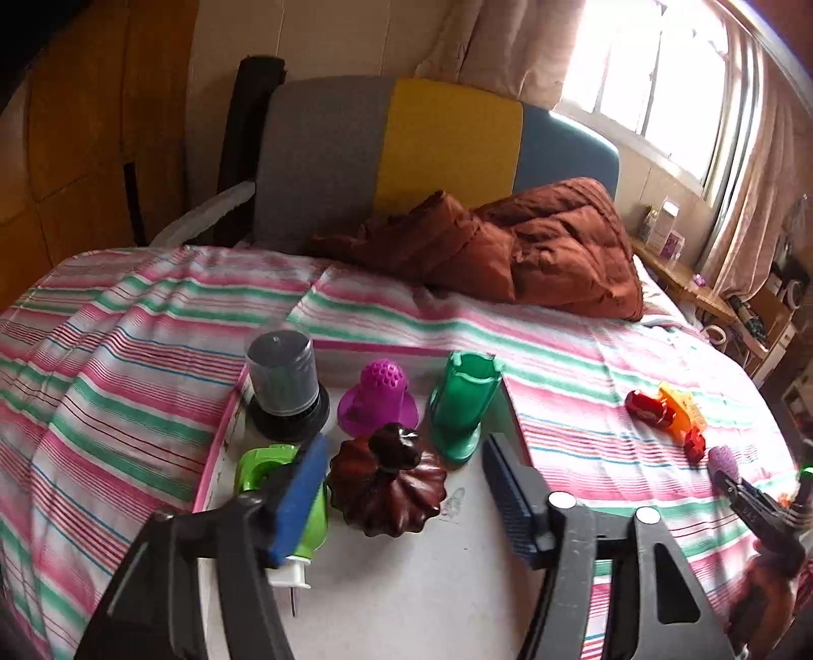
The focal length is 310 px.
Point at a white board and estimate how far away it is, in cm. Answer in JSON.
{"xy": [436, 568], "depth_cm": 14.5}
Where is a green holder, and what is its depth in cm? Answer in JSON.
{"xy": [462, 401], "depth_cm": 19.4}
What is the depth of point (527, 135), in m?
0.684
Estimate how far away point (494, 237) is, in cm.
34.6
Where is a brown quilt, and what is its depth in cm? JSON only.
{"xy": [509, 243], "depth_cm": 37.0}
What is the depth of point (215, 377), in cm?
22.7
